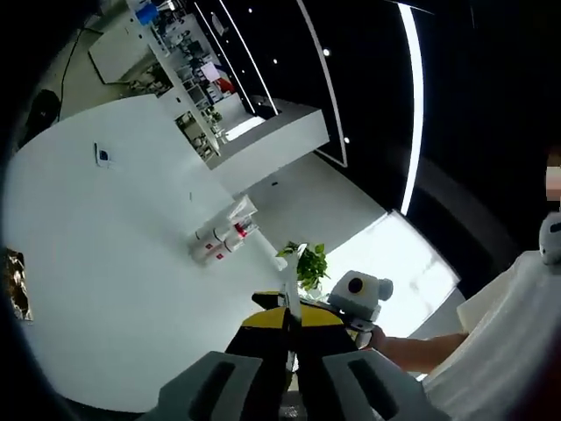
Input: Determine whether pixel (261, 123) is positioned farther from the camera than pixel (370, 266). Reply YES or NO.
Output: YES
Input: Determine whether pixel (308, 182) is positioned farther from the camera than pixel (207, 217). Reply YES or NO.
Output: YES
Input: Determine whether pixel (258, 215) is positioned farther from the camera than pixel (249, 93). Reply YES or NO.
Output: NO
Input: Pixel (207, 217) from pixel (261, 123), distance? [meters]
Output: 3.0
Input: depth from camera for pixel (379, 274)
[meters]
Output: 2.4
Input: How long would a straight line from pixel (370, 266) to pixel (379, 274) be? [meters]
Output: 0.2
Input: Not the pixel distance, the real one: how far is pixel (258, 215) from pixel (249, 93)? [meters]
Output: 4.3
